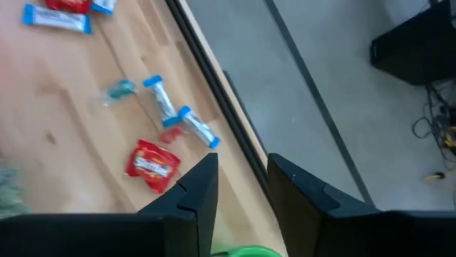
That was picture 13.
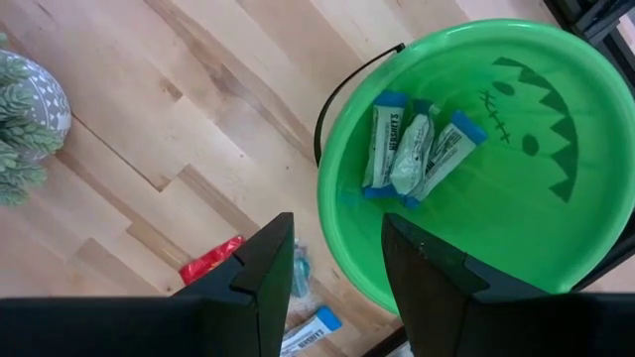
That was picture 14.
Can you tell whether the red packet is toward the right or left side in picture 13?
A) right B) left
B)
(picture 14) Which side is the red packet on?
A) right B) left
B)
